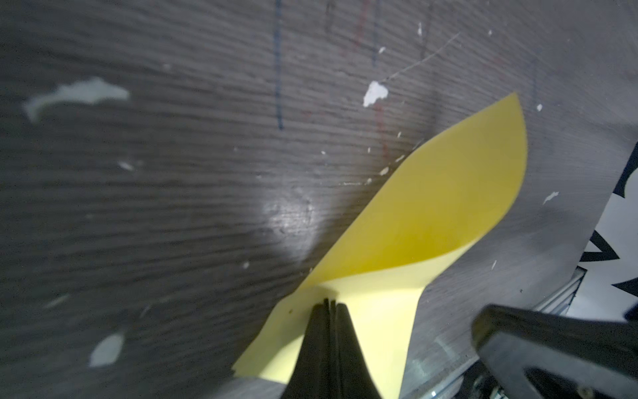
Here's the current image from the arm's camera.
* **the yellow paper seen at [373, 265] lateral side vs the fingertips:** Right
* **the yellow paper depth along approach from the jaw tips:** 0.6 cm
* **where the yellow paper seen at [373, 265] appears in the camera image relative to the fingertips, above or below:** Above
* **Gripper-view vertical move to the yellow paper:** Up
